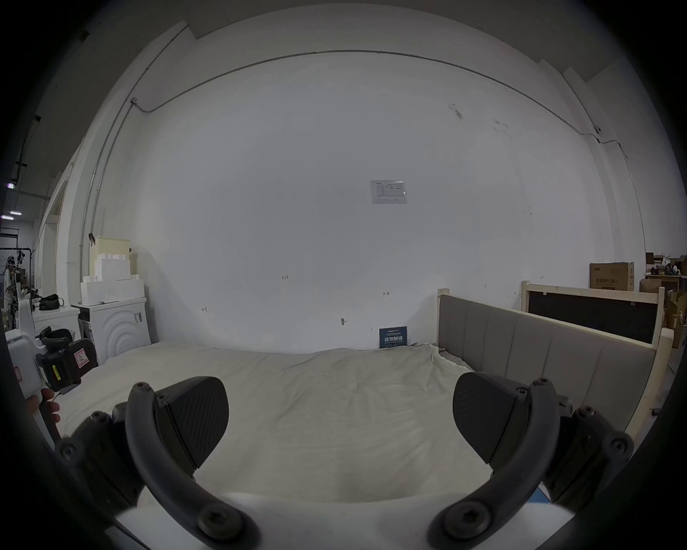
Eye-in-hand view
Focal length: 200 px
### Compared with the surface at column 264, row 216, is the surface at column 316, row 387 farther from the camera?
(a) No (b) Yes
(a)

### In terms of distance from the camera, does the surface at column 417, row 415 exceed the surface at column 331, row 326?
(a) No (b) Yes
(a)

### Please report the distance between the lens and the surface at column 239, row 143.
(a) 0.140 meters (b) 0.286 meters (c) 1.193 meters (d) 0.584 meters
(c)

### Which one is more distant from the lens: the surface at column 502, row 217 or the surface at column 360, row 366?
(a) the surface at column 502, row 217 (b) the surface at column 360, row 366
(a)

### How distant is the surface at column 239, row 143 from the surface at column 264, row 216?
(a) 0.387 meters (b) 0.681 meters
(b)

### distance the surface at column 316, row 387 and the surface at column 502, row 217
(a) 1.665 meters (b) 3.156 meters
(a)

